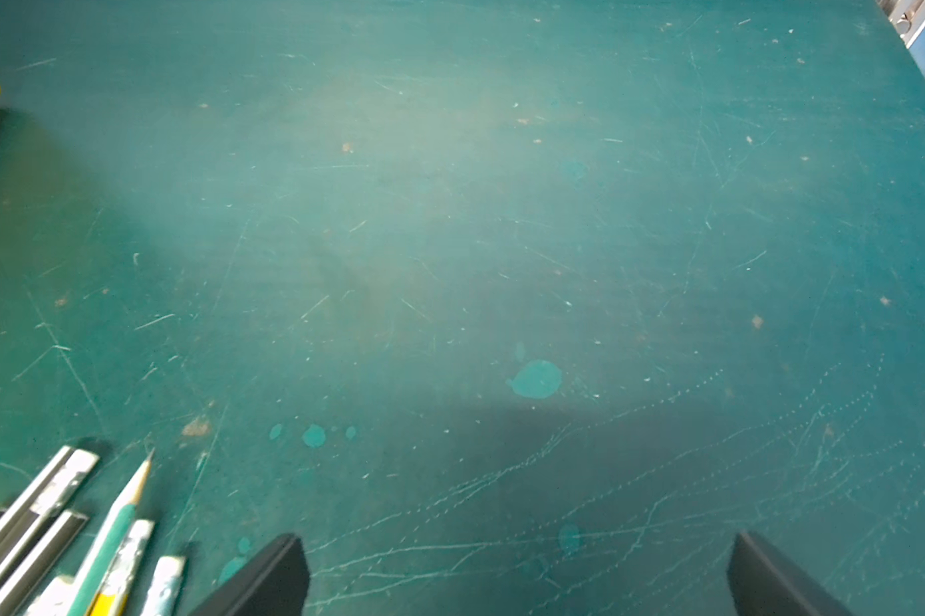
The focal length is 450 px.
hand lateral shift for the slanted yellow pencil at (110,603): 127 millimeters left
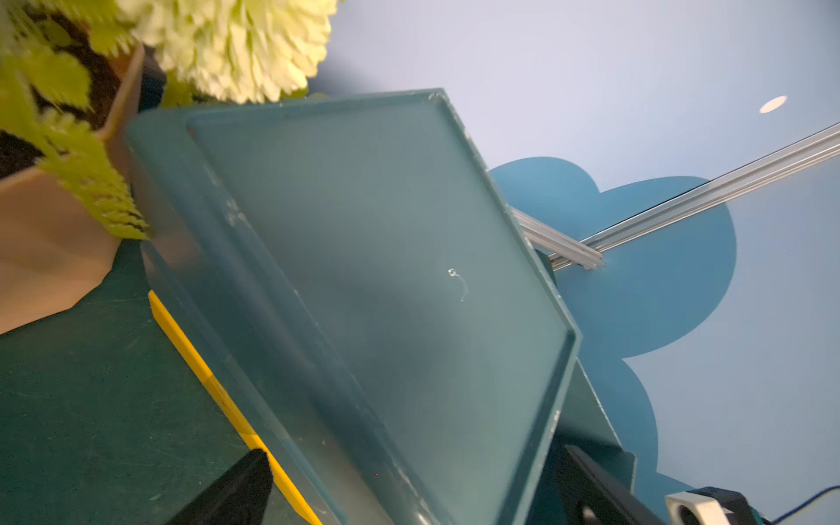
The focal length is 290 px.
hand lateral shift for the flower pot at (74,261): 195 millimeters left
